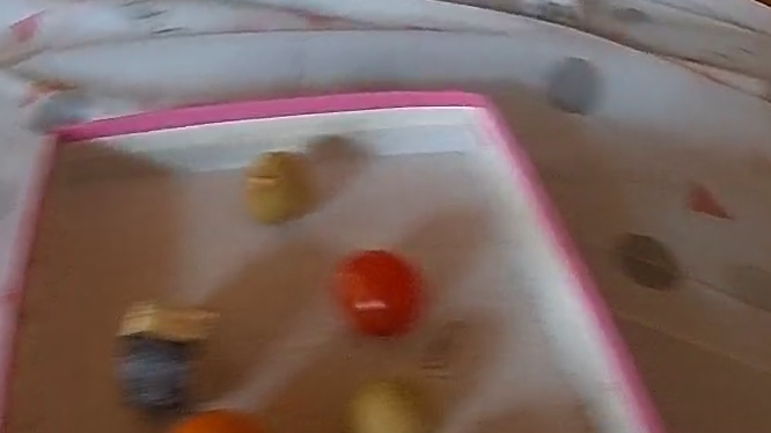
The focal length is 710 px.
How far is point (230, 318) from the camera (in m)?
0.250
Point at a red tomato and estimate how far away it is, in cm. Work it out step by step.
Location: (373, 283)
Edges: (333, 292), (421, 292)
Size in pixels = 421 - 333 = 88 px
True size ≈ 3.0 cm
Depth = focal length × true size / size in pixels = 710 × 3.0 / 88 = 24.2 cm
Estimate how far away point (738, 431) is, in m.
0.234
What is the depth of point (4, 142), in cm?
31.7
